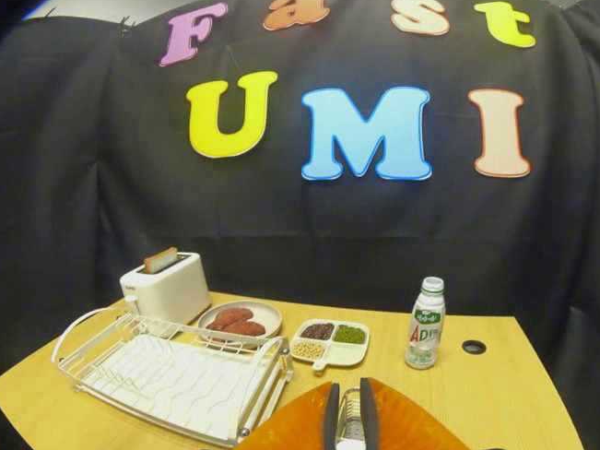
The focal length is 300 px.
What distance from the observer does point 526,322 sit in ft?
2.241

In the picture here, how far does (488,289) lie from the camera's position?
0.715m

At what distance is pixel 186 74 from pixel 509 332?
1281 mm

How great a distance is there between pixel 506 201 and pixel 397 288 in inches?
16.37

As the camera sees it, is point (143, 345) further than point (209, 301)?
No

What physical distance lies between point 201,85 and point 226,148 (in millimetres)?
286

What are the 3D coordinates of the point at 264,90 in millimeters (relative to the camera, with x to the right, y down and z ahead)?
(-121, -452, 805)

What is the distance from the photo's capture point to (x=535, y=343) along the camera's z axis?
2.165 feet

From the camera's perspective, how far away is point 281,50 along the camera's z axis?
773 millimetres

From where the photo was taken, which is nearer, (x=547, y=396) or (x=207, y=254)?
(x=547, y=396)

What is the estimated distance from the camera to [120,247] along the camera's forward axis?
3.236 ft

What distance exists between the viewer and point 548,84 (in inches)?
22.02

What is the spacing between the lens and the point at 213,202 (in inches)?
35.24

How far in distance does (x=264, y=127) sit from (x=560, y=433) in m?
1.021

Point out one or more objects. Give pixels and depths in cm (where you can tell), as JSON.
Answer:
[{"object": "grater", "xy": [350, 445]}, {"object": "white toaster", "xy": [166, 287], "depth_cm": 60.9}, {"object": "wooden table", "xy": [493, 399], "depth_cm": 33.1}, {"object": "white wire dish rack", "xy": [175, 372]}, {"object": "small bottle", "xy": [426, 323], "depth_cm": 43.7}, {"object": "orange ribbed plate", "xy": [415, 427]}]

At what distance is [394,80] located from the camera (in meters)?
0.709

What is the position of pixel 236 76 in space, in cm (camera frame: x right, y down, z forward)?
(-21.6, -52.7, 81.9)

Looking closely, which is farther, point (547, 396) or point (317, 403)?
point (547, 396)
